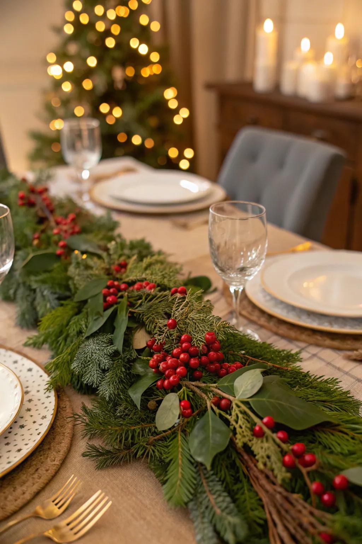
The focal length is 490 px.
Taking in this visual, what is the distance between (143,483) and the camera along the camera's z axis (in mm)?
498

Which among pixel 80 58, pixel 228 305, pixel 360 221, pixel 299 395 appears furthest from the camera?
pixel 80 58

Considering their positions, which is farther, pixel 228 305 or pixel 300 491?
pixel 228 305

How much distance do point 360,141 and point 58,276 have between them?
157 centimetres

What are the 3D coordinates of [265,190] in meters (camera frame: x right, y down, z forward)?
(0.26, -0.25, 1.55)

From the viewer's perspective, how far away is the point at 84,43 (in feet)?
8.82

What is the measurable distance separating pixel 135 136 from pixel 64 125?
162cm

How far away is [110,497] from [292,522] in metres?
0.18

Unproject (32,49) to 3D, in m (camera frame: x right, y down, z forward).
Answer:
(-0.97, -1.45, 3.22)

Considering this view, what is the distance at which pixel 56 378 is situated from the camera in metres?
0.60

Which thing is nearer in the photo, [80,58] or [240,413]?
[240,413]

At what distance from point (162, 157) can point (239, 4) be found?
1.02 metres

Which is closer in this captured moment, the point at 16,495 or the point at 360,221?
the point at 16,495

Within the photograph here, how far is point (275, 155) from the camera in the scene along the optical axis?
1537mm

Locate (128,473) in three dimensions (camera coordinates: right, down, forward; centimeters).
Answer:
(-5, 21, 51)

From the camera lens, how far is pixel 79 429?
0.57 m

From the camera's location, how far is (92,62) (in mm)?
2729

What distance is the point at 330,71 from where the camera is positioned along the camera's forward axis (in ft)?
6.77

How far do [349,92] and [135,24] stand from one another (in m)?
1.31

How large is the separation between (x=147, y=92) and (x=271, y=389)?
9.07ft

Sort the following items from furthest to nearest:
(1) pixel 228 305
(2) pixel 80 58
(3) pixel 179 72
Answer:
(3) pixel 179 72 → (2) pixel 80 58 → (1) pixel 228 305

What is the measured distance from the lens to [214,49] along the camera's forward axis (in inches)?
128

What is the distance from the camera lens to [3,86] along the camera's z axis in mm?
3225
